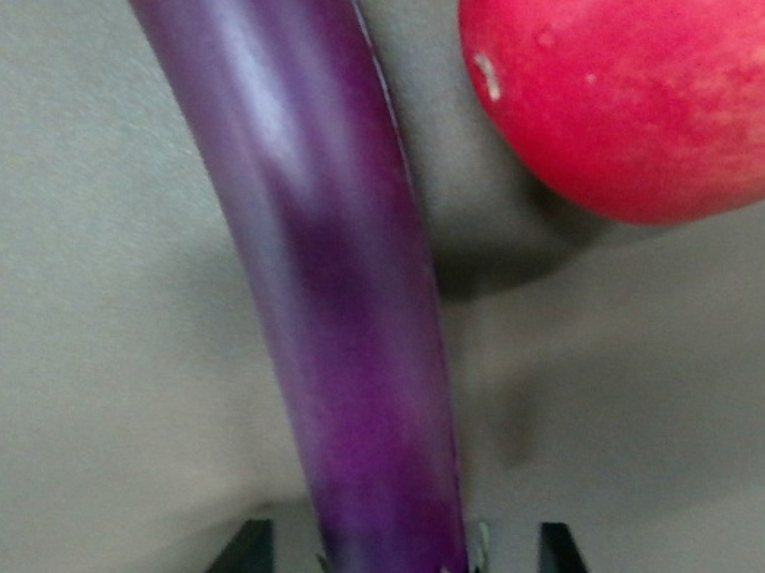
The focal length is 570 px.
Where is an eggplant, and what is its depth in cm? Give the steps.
Position in the image: (336, 293)
Opposite edges: (266, 332), (433, 274)
Apparent span = √((433 − 266)² + (332 − 274)²) = 177 px
True span ≈ 3.8 cm
Depth = focal length × true span ÷ apparent span = 570 × 3.8 ÷ 177 = 12.2 cm
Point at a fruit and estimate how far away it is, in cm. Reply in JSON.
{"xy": [688, 74], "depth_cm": 7.9}
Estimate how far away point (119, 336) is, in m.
0.14
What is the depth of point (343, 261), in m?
0.11
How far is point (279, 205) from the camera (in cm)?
10.7
